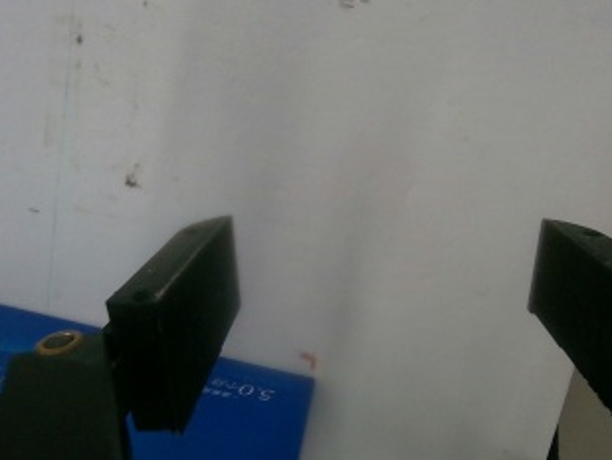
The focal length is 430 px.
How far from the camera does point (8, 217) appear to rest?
24.8 cm

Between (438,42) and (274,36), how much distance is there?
8.2cm

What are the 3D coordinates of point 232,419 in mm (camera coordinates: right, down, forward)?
(-32, 83, 192)

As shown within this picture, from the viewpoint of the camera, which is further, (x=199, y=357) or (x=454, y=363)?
(x=454, y=363)

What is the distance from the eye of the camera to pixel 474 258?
0.220 m

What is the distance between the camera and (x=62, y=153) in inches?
9.41

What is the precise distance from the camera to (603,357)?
7.6cm

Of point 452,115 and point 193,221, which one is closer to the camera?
point 452,115

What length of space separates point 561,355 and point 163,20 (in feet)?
0.897

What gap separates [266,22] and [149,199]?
0.109 m

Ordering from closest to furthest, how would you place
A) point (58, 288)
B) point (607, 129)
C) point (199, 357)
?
1. point (199, 357)
2. point (607, 129)
3. point (58, 288)

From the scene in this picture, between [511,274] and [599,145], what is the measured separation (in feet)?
0.258

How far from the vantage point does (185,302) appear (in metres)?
0.080

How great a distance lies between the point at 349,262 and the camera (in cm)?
22.8

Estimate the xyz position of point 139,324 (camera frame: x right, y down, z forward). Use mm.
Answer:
(-26, 15, 71)

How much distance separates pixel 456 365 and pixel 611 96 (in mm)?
160

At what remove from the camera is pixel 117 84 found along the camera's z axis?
0.755ft

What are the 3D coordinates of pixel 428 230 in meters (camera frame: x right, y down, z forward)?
(0.065, 0.000, 0.221)

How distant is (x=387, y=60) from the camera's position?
0.212 metres

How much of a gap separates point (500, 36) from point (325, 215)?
124 millimetres

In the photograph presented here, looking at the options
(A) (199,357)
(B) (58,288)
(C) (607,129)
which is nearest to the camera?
(A) (199,357)

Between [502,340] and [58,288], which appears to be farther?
[58,288]

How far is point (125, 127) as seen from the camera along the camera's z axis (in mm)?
233
